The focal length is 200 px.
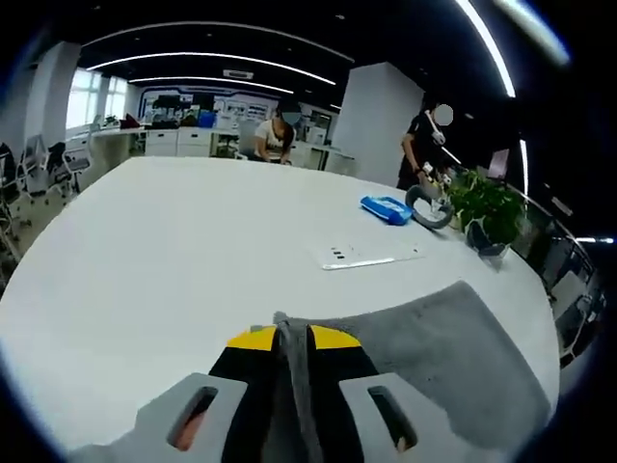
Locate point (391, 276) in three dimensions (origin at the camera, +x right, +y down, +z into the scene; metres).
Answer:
(0.133, 0.061, 0.273)

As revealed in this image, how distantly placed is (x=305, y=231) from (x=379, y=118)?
10.211 feet

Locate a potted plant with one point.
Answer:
(488, 206)

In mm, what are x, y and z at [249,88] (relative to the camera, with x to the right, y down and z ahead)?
(-1433, -4064, 4504)

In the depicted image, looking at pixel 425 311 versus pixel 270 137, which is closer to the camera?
pixel 425 311

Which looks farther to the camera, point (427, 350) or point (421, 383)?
point (427, 350)

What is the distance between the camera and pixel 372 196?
2.357 feet

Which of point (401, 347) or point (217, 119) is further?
point (217, 119)

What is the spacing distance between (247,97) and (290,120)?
433.6cm

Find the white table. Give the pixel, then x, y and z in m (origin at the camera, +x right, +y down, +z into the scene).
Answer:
(145, 250), at (-0.183, 0.019, 0.189)

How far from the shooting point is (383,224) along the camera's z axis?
467mm

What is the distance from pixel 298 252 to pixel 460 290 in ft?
0.881

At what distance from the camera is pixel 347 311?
19.7 cm

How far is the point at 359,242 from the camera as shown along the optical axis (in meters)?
0.344

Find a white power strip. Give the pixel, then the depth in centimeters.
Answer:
[371,256], 31.1 centimeters

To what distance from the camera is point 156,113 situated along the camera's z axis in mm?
3618

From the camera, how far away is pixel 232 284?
0.631 ft

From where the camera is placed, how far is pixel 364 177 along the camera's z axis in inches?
113.33

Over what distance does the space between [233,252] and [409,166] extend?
1.627 m

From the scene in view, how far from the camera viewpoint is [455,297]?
0.229 meters

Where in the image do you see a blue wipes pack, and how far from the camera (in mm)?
(388, 208), 476 mm
